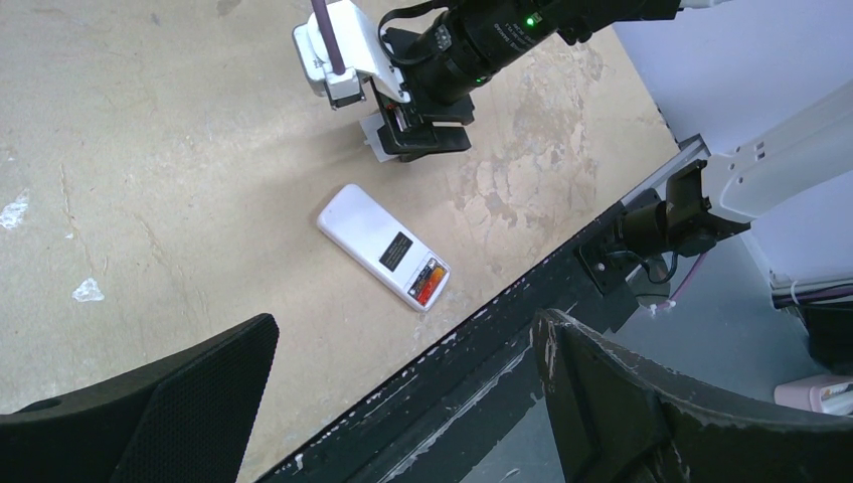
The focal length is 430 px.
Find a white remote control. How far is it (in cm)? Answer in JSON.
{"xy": [353, 220], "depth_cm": 38.7}
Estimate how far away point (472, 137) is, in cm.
49.8
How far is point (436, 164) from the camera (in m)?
0.47
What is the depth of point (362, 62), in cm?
27.4
